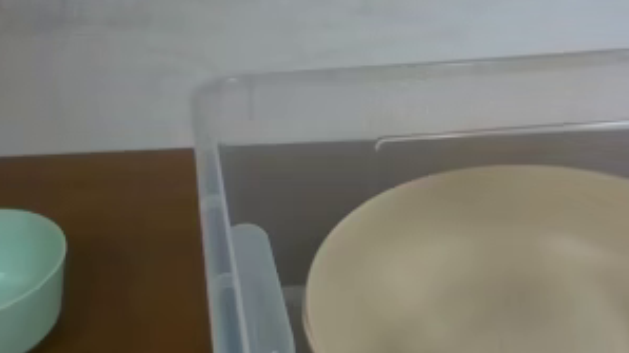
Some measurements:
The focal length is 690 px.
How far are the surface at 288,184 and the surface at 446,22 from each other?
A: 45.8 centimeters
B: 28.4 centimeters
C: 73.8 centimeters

B

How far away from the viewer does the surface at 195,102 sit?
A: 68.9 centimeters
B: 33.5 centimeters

B

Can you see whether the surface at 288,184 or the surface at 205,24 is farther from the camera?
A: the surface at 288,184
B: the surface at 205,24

B

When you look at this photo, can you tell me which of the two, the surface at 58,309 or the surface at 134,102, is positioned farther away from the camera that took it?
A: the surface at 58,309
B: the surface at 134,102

B

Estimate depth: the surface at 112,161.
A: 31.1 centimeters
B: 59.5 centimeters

B

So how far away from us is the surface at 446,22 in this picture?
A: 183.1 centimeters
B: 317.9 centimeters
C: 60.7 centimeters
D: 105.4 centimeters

C

